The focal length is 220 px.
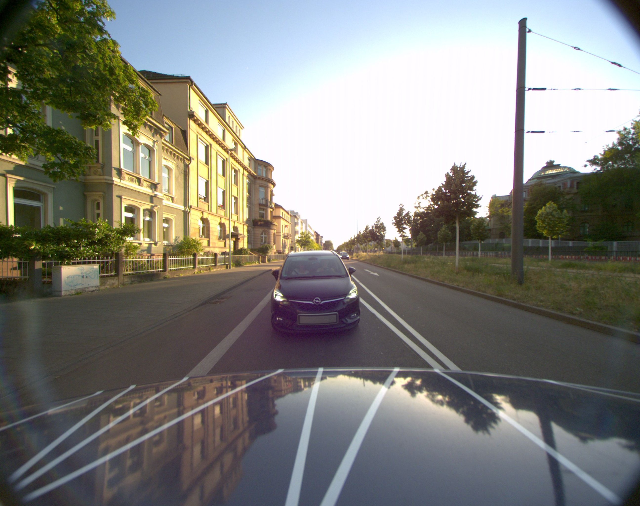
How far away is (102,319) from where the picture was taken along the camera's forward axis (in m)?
5.60

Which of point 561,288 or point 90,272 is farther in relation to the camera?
point 90,272

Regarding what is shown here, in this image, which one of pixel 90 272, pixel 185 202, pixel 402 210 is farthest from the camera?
pixel 402 210

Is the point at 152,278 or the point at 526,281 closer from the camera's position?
the point at 526,281

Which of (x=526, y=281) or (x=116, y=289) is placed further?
(x=116, y=289)

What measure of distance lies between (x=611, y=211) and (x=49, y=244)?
93725mm

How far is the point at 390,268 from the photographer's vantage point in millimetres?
18302

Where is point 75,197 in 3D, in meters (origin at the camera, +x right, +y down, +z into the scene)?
(-12.00, -2.84, 10.98)

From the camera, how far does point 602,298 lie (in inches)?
234

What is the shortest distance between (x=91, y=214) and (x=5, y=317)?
26.5ft

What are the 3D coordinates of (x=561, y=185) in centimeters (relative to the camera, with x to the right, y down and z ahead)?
(6254, -1819, 5840)

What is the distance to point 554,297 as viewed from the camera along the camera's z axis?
657 cm

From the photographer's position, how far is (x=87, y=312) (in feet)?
20.1

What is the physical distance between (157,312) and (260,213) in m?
37.6

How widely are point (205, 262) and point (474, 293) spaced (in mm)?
16090

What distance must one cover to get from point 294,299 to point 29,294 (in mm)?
8506

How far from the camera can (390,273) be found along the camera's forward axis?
614 inches

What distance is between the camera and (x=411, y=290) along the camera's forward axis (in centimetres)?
913

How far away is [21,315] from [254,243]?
3047cm

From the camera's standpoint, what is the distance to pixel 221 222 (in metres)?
25.3

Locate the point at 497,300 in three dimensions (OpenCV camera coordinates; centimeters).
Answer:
(516, 132, 657)

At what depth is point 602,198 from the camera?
44836 mm

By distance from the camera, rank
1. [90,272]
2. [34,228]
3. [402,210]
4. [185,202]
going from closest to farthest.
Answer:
1. [90,272]
2. [34,228]
3. [185,202]
4. [402,210]
